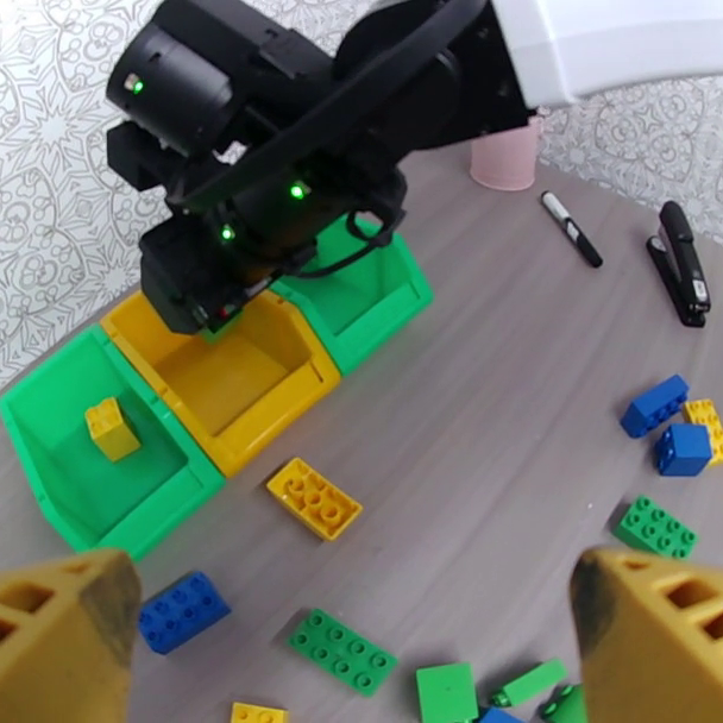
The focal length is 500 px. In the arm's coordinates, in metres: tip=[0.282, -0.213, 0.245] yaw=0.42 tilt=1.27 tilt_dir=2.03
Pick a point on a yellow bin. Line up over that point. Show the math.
Yellow bin: at (237, 388)
Spot straight below the gripper: (380, 684)
Offset right in the picture ≈ -0.115 m
Offset up in the picture ≈ 0.247 m
Picture right, in the arm's axes = (cos(yaw), sin(yaw)) = (cos(0.42), sin(0.42)) = (0.913, 0.408)
Picture up, in the arm's axes = (-sin(yaw), cos(yaw)) = (-0.408, 0.913)
Move = offset right × picture right + offset up × picture up = -0.115 × (0.913, 0.408) + 0.247 × (-0.408, 0.913) = (-0.206, 0.179) m
Target = tip + move = (0.282, -0.213) + (-0.206, 0.179) = (0.076, -0.034) m
Length of the move = √((-0.206)² + 0.179²) = 0.273 m
Already lined up (within 0.02 m)? 0.273 ≥ 0.02, so no
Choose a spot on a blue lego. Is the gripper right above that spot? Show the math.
Blue lego: at (190, 605)
Spot straight below the gripper: (380, 684)
Offset right in the picture ≈ -0.124 m
Offset up in the picture ≈ 0.050 m
Picture right, in the arm's axes = (cos(yaw), sin(yaw)) = (cos(0.42), sin(0.42)) = (0.913, 0.408)
Picture up, in the arm's axes = (-sin(yaw), cos(yaw)) = (-0.408, 0.913)
Move = offset right × picture right + offset up × picture up = -0.124 × (0.913, 0.408) + 0.050 × (-0.408, 0.913) = (-0.134, -0.005) m
Target = tip + move = (0.282, -0.213) + (-0.134, -0.005) = (0.148, -0.218) m
Length of the move = √((-0.134)² + (-0.005)²) = 0.134 m
Lined up (within 0.02 m)? 0.134 ≥ 0.02, so no
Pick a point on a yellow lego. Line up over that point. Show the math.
Yellow lego: at (299, 488)
Spot straight below the gripper: (380, 684)
Offset right in the picture ≈ -0.054 m
Offset up in the picture ≈ 0.146 m
Picture right, in the arm's axes = (cos(yaw), sin(yaw)) = (cos(0.42), sin(0.42)) = (0.913, 0.408)
Picture up, in the arm's axes = (-sin(yaw), cos(yaw)) = (-0.408, 0.913)
Move = offset right × picture right + offset up × picture up = -0.054 × (0.913, 0.408) + 0.146 × (-0.408, 0.913) = (-0.109, 0.111) m
Target = tip + move = (0.282, -0.213) + (-0.109, 0.111) = (0.173, -0.102) m
Length of the move = √((-0.109)² + 0.111²) = 0.156 m
Already lined up (within 0.02 m)? 0.156 ≥ 0.02, so no
